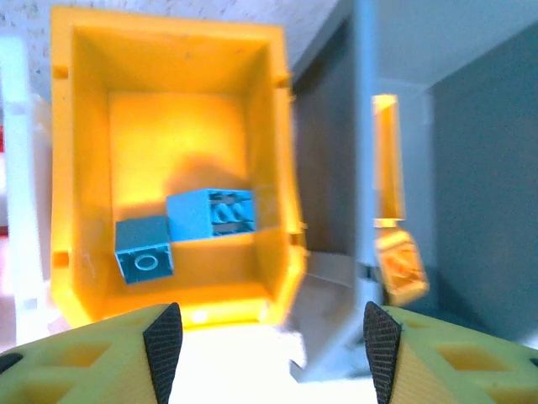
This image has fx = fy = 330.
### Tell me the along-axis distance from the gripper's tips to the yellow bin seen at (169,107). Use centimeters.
About 17.7 cm along the axis.

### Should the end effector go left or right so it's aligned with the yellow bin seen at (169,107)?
I'd say left.

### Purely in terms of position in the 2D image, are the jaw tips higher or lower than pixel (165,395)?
The jaw tips are higher in the 2D image.

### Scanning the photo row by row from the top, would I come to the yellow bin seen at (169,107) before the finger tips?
Yes.

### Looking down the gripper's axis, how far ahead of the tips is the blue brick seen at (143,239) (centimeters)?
I'd say 10.1 cm.

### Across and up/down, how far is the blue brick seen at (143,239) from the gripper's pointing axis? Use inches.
The sideways and vertical offset from the gripper's axis to the blue brick seen at (143,239) is 3.2 in to the left and 1.6 in down.

